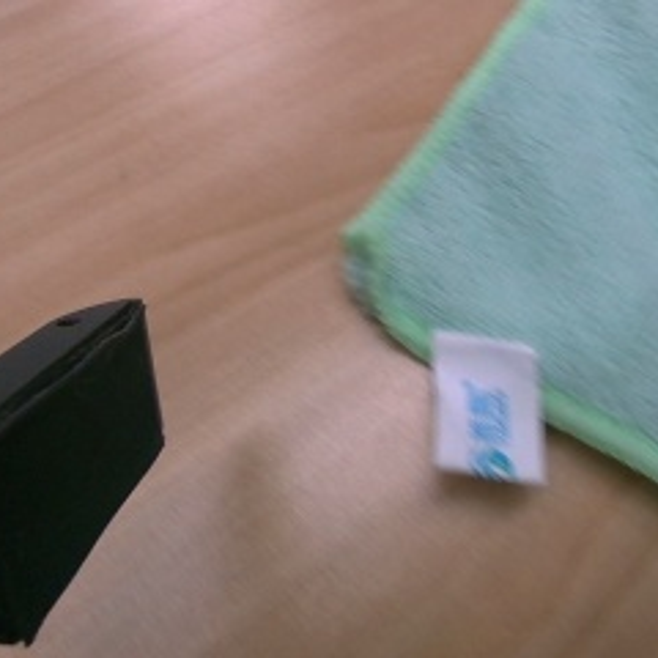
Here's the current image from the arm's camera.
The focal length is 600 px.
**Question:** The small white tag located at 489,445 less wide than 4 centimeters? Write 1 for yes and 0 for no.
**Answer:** 1

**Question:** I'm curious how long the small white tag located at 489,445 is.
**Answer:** around 3.0 centimeters

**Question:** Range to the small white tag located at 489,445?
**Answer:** It's 12.0 centimeters away.

